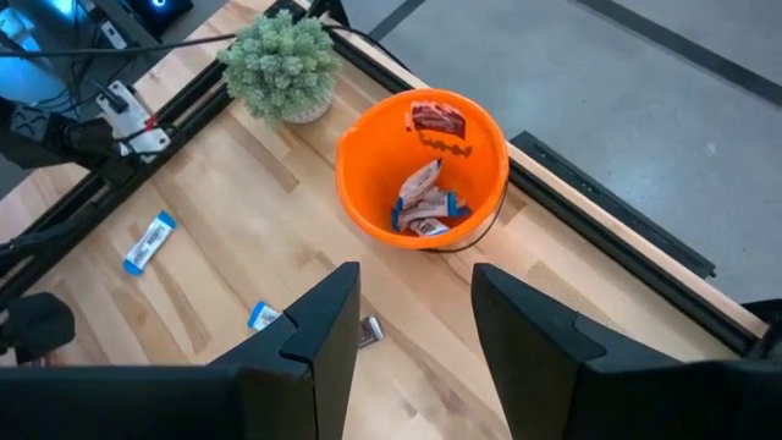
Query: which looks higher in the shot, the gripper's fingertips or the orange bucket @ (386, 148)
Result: In the shot, the orange bucket @ (386, 148) appears higher than the gripper's fingertips.
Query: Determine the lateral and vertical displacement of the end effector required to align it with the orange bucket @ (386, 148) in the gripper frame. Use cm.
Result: In the end effector's frame, pointing the fingers straight at the orange bucket @ (386, 148) calls for a shift of 1.4 cm to the left and 3.2 cm down.
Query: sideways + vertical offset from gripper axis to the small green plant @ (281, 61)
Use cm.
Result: Shift 14.2 cm to the left and 6.3 cm up.
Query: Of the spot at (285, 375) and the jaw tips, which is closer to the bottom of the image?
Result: The spot at (285, 375) is closer to the bottom edge than the jaw tips.
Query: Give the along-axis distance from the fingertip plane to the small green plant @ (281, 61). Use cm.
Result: About 42.2 cm, forward only.
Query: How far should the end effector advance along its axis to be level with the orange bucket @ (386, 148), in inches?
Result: 14.3 in or so.
